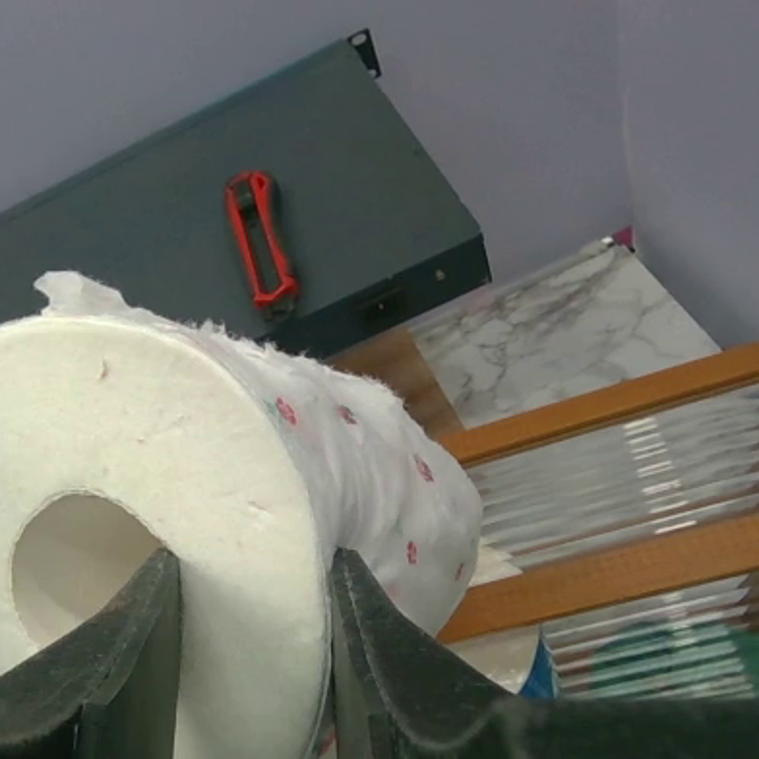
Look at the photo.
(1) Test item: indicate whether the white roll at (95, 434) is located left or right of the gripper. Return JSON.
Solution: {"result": "left"}
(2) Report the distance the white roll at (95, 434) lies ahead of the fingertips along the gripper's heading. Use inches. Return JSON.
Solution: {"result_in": 0.7}
